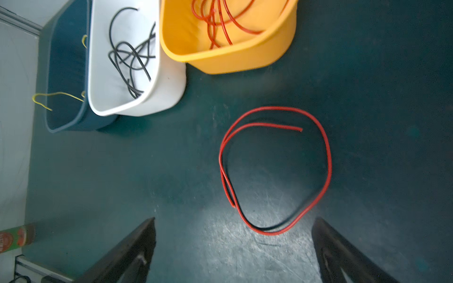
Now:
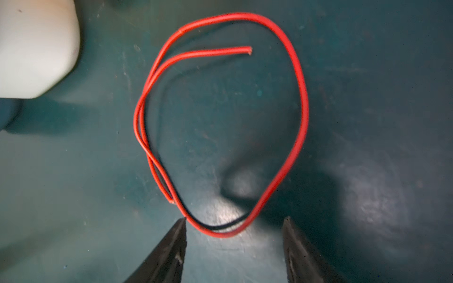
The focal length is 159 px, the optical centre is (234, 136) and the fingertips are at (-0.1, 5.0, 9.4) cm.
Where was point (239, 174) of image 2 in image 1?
[283, 198]
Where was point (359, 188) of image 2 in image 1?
[355, 219]
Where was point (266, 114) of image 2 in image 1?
[305, 166]
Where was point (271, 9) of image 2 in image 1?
[316, 112]
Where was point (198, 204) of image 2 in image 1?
[252, 211]
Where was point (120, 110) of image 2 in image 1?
[205, 140]
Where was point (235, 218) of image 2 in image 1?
[276, 224]
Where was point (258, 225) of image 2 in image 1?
[292, 232]
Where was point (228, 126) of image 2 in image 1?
[280, 167]
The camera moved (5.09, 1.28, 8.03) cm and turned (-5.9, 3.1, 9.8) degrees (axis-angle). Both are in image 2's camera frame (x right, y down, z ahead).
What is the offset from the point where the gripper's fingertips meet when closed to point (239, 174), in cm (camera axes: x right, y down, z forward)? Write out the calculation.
Match in image 1: (283, 198)
Lens distortion: small
Without the rotation = (283, 198) rotated by (5.9, -3.1, -9.8) degrees = (280, 171)
Parallax in x = 280 − 239 = 41 px
Pixels from centre = 280 − 234 = 46 px
Depth = (focal length × move right − pixels from centre × move ahead) / parallax = (159 × 5.09 − 46 × 8.03) / 41 = (809.31 − 369.38) / 41 = 439.93 / 41 = 10.7 cm
Right of the camera ≈ 0.3 cm
Down from the camera ≈ 2.4 cm
Offset = (right, down, depth) − fingertips = (0.3, 2.4, 10.7) − (-0.1, 5.0, 9.4) = (0.4, -2.6, 1.3) cm
Between the fingers? no
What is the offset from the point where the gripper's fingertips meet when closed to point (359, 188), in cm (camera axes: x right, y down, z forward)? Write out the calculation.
Match in image 1: (355, 219)
Lens distortion: small, but non-square pixels can throw off triangulation
Estimated depth ≈ 8.2 cm
Right of the camera ≈ 6.4 cm
Down from the camera ≈ 2.5 cm
Offset = (right, down, depth) − fingertips = (6.4, 2.5, 8.2) − (-0.1, 5.0, 9.4) = (6.5, -2.5, -1.2) cm
Between the fingers? no
